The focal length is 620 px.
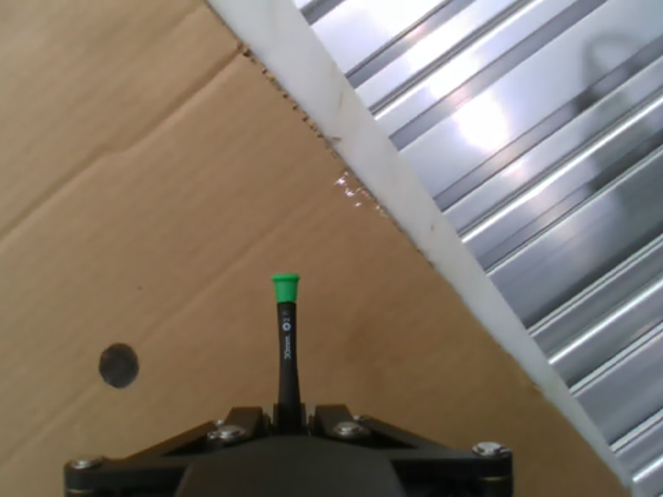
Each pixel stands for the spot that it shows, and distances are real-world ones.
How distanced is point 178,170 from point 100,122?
0.150 feet

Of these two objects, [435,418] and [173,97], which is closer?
[173,97]

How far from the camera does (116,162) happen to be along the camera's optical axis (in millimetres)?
310

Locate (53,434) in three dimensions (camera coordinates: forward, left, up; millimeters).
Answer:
(319, 145, -96)

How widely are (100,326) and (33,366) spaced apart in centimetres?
4.0

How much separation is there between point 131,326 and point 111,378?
30 mm

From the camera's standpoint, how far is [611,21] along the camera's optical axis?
0.328 metres

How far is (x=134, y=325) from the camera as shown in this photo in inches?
12.48

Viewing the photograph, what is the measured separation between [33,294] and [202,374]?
0.095 meters

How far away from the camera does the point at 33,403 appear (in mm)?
318

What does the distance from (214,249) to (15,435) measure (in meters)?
0.142

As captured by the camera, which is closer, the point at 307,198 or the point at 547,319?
the point at 307,198

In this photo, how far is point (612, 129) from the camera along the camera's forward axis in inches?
13.09

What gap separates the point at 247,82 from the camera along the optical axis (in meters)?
0.311

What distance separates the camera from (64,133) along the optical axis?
30.7 cm

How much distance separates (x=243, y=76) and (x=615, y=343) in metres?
0.239

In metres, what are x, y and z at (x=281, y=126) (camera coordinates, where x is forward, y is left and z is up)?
(0.314, 0.026, 0.062)

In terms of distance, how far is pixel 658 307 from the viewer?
34.1 cm

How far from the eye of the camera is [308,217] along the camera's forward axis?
318mm

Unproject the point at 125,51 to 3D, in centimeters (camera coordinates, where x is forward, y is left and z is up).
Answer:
(30.5, 10.2, 9.8)
